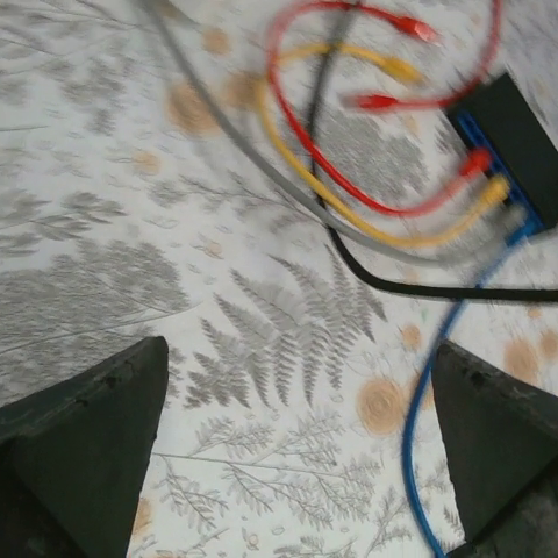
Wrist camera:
**Would moving the gripper 700 mm in its pointing direction leave it still before the red plug at (406, 23)? Return JSON.**
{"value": false}

**Is the tool tip left of the red plug at (406, 23)? Return JSON.**
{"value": true}

